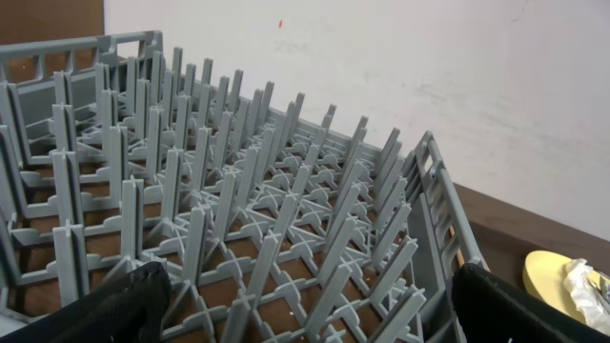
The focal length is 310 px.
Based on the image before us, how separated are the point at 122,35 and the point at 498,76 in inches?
23.38

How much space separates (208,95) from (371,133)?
306mm

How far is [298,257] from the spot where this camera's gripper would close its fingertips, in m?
0.231

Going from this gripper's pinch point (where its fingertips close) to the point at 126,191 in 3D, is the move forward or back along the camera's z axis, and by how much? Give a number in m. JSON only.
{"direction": "forward", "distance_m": 0.122}

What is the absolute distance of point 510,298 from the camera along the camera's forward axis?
6.9 centimetres

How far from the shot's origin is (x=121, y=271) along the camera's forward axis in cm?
24.2

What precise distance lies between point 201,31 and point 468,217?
0.584m

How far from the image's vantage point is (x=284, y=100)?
0.608 meters

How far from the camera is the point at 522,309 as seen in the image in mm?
65

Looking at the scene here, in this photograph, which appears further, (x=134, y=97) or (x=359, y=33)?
(x=359, y=33)

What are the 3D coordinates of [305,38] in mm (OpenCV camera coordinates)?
(-3, -238, 551)

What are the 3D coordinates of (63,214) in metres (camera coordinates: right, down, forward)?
(-0.194, 0.034, 0.243)

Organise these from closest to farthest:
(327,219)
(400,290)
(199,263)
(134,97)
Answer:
(199,263), (400,290), (327,219), (134,97)

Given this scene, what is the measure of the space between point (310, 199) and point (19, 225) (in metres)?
0.283

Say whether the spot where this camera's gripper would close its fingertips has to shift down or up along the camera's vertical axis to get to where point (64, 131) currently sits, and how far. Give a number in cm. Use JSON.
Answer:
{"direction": "up", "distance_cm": 7.0}

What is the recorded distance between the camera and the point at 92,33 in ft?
1.962

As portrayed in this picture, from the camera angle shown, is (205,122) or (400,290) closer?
(400,290)

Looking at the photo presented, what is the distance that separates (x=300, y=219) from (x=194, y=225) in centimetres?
15.8

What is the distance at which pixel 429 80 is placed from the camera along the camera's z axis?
539 millimetres

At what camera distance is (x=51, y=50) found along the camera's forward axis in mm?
344

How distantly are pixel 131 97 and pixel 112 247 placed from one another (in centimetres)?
26.2

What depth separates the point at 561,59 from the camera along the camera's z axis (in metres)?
0.486

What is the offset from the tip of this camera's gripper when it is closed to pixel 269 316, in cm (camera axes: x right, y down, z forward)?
(-3.0, 8.6, 15.9)

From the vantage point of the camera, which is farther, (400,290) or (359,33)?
(359,33)

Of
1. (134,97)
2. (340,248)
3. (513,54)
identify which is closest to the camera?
(340,248)

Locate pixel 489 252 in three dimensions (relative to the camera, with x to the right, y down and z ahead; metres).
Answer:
(0.257, 0.114, 0.434)

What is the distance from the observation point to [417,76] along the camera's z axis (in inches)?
21.28
